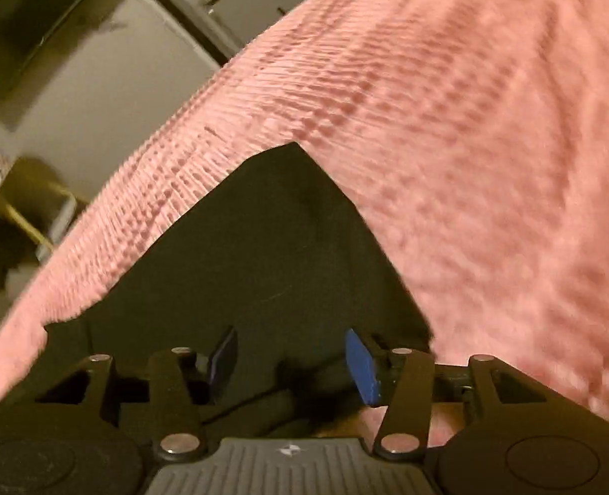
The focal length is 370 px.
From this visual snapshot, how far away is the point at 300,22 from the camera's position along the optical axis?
470 mm

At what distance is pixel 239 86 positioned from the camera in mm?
464

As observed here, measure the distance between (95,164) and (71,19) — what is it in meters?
0.81

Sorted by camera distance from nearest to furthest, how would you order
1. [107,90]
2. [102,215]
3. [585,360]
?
[585,360] → [102,215] → [107,90]

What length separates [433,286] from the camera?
7.64 inches

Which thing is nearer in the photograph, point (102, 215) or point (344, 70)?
point (344, 70)

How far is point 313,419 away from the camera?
0.16 metres

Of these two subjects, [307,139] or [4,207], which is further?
[4,207]

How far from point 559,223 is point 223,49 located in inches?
64.23

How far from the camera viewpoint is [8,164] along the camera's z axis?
1315 millimetres

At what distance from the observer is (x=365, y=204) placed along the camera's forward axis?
0.25 m

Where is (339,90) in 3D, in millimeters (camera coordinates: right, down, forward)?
(32, -141, 315)

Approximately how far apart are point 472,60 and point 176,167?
0.35 m

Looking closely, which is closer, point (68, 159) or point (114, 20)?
point (114, 20)

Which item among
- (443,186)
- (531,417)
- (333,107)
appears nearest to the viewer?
(531,417)

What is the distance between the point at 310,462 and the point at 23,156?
221.9cm

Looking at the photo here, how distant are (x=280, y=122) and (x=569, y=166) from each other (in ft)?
0.86

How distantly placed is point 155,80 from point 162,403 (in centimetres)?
195.2

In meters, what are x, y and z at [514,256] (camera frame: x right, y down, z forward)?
(0.108, 0.005, 0.170)

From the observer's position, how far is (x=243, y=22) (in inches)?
48.66

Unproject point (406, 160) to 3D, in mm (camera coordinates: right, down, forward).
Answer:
(70, -59, 244)

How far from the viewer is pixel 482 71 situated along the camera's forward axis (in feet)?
0.78

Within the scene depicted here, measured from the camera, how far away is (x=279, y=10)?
49.04 inches
